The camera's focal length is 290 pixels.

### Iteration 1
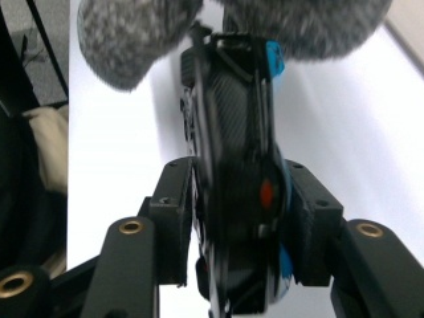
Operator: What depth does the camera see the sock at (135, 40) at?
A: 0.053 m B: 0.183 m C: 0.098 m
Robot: C
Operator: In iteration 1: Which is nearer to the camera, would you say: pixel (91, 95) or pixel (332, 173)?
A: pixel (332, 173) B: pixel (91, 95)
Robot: A
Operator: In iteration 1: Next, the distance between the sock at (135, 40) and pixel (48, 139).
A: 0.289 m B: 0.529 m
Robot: A

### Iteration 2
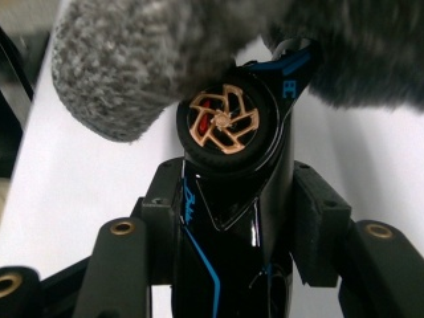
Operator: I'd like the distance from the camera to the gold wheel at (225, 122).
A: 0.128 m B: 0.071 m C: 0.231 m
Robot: B
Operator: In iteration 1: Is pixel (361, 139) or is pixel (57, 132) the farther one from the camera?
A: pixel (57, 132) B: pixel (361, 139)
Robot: A
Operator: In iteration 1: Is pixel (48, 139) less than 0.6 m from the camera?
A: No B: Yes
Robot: B
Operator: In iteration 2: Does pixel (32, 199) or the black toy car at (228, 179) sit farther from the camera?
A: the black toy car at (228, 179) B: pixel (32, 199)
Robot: B
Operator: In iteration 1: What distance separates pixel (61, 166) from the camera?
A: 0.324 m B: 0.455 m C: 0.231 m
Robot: A
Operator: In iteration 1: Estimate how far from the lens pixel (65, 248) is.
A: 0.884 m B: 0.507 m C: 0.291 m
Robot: C
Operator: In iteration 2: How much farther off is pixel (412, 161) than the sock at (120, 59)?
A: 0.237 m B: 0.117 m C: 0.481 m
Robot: B
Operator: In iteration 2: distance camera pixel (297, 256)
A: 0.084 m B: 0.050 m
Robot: A
